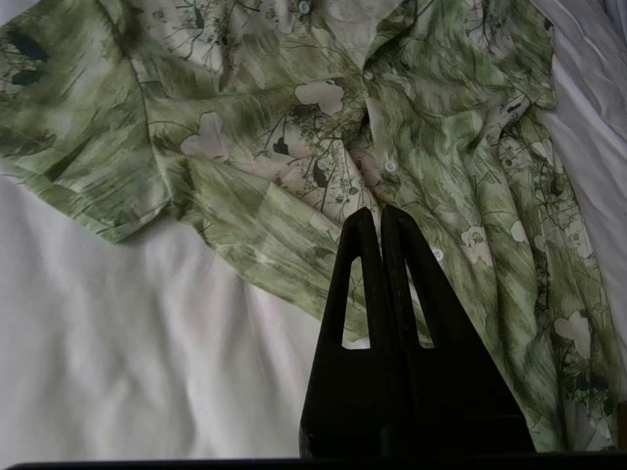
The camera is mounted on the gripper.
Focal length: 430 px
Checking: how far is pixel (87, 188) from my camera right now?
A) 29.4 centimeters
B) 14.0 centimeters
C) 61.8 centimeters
A
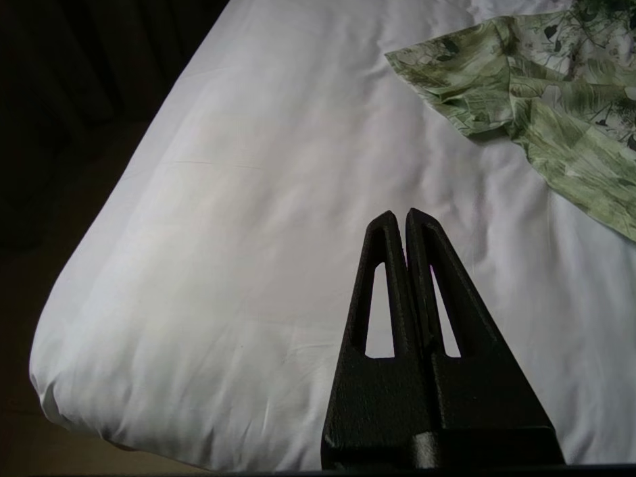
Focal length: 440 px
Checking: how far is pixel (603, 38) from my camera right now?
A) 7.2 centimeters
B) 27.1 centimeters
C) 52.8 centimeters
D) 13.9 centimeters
C
